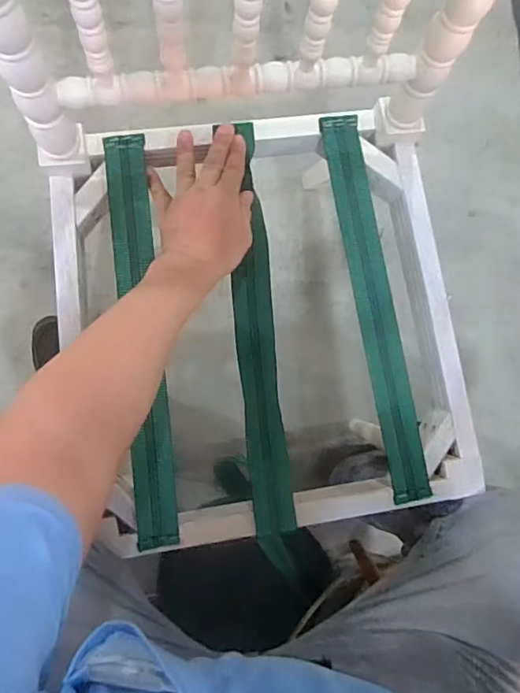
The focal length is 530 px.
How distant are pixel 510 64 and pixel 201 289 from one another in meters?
0.915

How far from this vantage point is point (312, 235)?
1052 mm

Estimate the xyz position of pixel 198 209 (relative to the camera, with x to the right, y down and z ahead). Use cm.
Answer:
(-6.3, -13.8, 54.0)

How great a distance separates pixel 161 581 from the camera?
0.949 metres

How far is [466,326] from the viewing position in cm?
113.2

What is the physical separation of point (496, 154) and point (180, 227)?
0.810 meters

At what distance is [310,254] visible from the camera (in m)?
1.054

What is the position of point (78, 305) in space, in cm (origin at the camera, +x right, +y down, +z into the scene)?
(-19.9, -4.5, 58.4)

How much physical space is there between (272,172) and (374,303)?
52.7cm

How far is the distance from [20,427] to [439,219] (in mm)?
997

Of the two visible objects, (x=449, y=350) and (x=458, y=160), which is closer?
(x=449, y=350)

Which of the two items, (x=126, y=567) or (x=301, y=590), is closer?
(x=126, y=567)

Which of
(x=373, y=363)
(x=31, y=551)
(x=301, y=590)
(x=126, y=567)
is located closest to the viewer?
(x=31, y=551)

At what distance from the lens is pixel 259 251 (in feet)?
2.019

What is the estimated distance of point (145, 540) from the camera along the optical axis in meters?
0.578

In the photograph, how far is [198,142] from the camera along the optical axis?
0.606 metres

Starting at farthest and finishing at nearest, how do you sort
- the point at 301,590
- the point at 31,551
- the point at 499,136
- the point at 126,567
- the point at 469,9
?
the point at 499,136, the point at 301,590, the point at 126,567, the point at 469,9, the point at 31,551

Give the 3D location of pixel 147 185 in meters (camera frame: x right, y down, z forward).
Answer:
(-0.125, -0.179, 0.593)

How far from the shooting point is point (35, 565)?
0.285 meters

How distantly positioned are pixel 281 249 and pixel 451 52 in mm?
587

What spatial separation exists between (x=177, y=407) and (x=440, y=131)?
0.770 meters

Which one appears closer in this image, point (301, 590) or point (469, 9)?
point (469, 9)

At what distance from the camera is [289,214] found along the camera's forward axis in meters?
1.054
